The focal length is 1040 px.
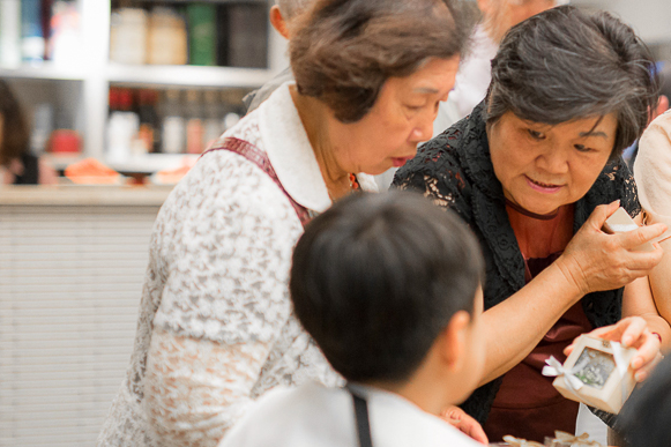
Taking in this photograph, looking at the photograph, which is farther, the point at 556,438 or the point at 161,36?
the point at 161,36

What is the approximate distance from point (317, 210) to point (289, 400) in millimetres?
430

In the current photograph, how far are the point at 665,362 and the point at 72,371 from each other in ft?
9.77

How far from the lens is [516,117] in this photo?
72.0 inches

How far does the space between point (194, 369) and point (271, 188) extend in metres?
0.28

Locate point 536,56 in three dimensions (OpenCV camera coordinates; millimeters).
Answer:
(347, -289, 1797)

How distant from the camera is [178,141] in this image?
22.5 ft

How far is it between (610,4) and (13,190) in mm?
5283

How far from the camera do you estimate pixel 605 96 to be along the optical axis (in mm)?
1753

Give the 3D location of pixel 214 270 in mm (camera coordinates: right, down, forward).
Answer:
(-167, 66, 1469)

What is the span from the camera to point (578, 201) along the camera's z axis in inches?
78.0

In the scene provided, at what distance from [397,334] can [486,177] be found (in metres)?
0.75

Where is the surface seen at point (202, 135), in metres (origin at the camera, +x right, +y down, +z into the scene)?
(-0.85, -0.56, 6.90)

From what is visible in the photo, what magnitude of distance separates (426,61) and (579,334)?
658mm

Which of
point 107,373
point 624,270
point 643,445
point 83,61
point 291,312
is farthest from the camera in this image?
point 83,61

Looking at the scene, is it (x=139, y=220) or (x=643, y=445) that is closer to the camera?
(x=643, y=445)

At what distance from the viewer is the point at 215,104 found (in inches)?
274

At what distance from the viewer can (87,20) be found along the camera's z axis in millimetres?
6687

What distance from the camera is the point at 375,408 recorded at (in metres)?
1.14

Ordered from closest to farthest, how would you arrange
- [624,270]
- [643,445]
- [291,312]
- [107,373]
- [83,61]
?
[643,445] → [291,312] → [624,270] → [107,373] → [83,61]

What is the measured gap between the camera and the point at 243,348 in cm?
147

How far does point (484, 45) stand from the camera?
217 cm

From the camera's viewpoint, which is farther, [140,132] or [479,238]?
[140,132]
